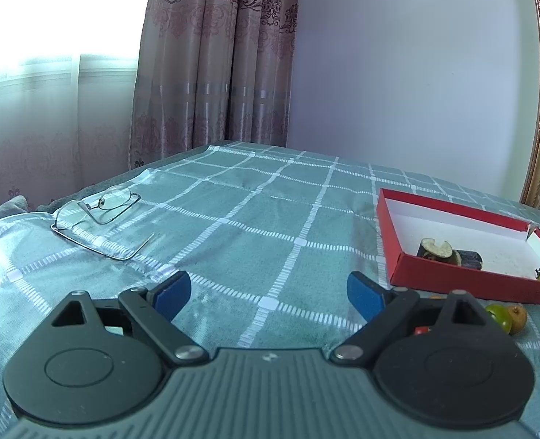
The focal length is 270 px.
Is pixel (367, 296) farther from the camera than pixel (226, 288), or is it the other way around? pixel (226, 288)
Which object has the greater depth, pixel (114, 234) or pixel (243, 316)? pixel (114, 234)
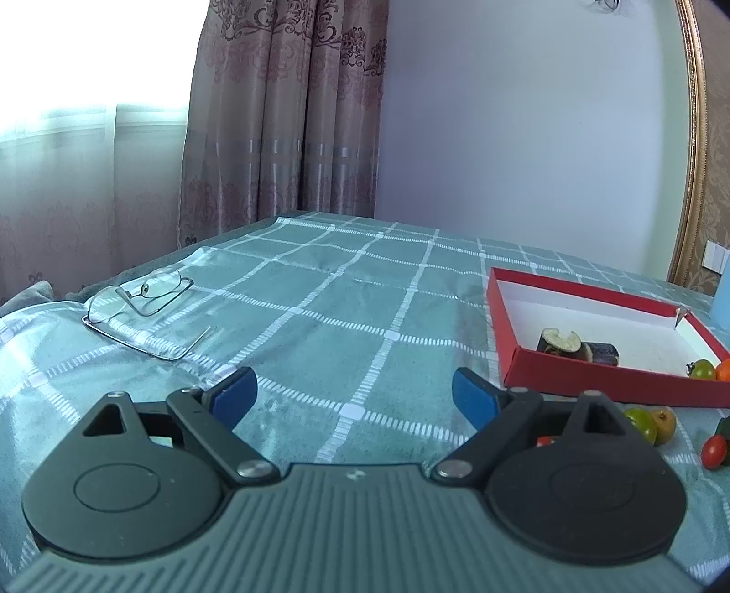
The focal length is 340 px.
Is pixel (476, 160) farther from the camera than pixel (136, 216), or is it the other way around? pixel (476, 160)
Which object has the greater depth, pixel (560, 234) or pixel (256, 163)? pixel (560, 234)
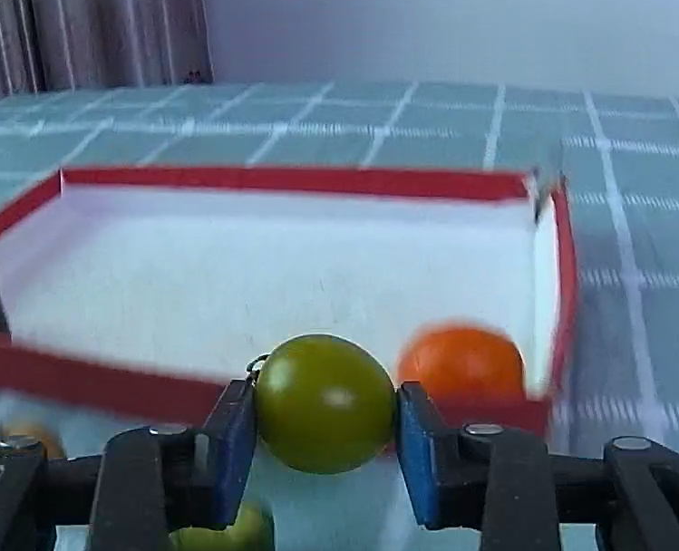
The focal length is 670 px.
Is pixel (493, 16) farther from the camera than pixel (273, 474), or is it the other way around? pixel (493, 16)
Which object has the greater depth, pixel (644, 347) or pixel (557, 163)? pixel (557, 163)
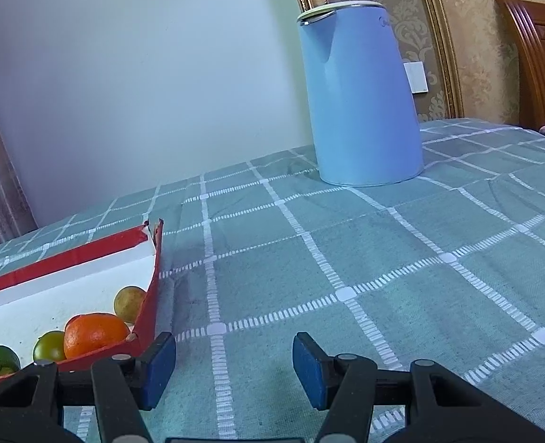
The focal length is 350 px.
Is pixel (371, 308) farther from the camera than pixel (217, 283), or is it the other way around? pixel (217, 283)
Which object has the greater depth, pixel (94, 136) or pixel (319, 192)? pixel (94, 136)
